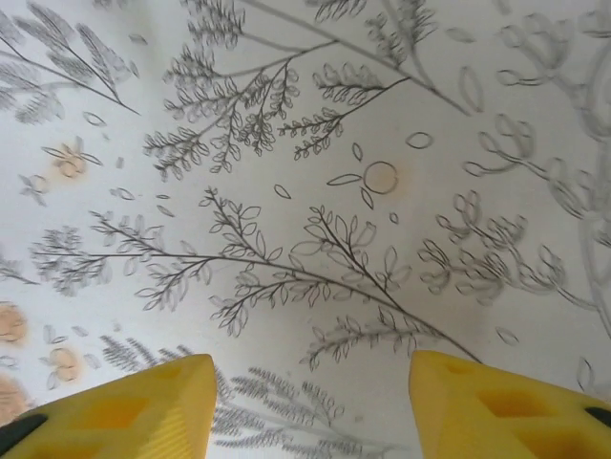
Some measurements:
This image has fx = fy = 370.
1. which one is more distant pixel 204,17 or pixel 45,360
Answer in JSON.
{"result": "pixel 45,360"}
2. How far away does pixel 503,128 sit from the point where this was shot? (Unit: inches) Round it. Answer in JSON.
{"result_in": 4}
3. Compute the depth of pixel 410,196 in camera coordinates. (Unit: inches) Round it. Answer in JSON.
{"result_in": 4}
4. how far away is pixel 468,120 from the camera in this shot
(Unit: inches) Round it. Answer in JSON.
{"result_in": 4}
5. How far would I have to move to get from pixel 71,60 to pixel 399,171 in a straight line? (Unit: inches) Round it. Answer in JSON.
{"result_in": 4}
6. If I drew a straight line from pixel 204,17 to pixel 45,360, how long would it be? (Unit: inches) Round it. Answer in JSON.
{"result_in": 5}
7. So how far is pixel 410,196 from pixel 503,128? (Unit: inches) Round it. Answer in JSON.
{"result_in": 1}
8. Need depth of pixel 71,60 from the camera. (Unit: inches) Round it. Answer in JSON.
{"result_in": 4}
